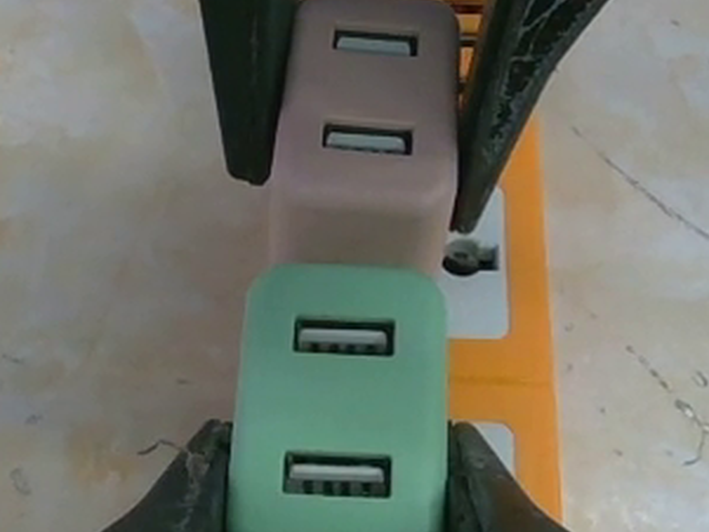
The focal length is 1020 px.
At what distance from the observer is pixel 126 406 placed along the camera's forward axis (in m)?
0.204

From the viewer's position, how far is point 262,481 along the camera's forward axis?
4.57 inches

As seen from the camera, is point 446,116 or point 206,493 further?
point 446,116

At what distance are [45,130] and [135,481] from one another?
0.091 metres

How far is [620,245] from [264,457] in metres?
0.131

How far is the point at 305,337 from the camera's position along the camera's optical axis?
0.128m

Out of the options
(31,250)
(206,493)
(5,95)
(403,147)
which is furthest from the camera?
(5,95)

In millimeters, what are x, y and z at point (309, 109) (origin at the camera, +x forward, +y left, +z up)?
(142, 6, 21)

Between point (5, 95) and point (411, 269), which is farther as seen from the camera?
point (5, 95)

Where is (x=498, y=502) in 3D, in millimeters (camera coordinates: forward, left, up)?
(112, -16, -26)

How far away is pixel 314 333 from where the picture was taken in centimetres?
12.8

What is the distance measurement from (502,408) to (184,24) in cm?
14.0

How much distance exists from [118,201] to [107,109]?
0.089 feet

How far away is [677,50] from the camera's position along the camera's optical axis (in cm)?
25.5

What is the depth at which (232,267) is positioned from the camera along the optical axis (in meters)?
0.221

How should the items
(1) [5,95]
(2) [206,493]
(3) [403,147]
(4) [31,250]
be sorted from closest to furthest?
(2) [206,493]
(3) [403,147]
(4) [31,250]
(1) [5,95]

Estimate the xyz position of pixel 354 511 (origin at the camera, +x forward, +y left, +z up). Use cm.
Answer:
(11.5, 0.0, -2.8)

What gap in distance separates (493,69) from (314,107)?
0.026 meters

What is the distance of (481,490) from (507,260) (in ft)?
0.248

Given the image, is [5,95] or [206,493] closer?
[206,493]

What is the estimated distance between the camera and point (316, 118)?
0.141 meters

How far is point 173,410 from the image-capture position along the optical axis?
0.204 metres

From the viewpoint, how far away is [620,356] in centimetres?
21.1
